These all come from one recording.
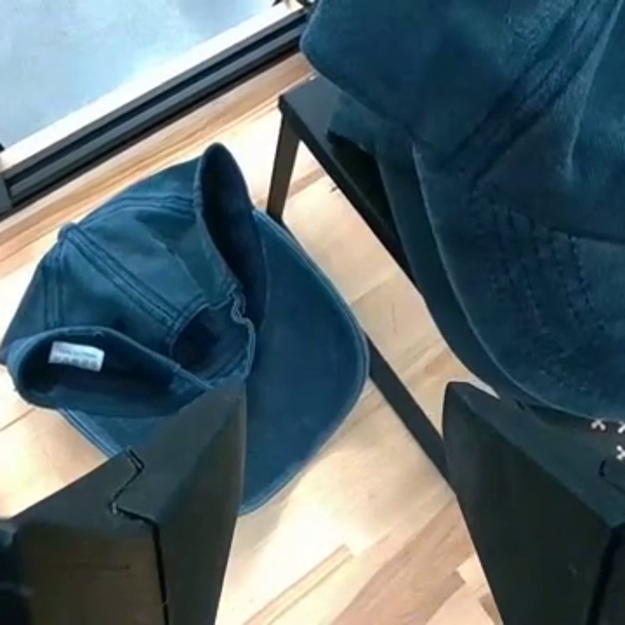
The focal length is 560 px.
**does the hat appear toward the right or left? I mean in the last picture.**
Left

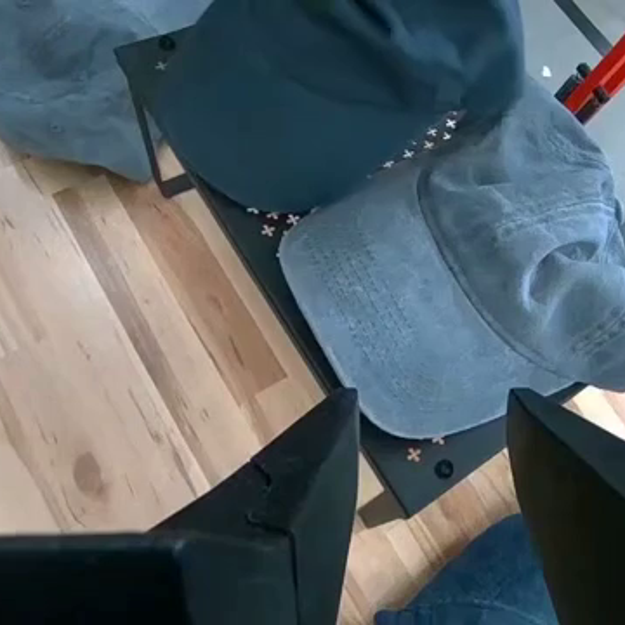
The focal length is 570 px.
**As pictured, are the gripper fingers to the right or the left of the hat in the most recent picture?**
Left

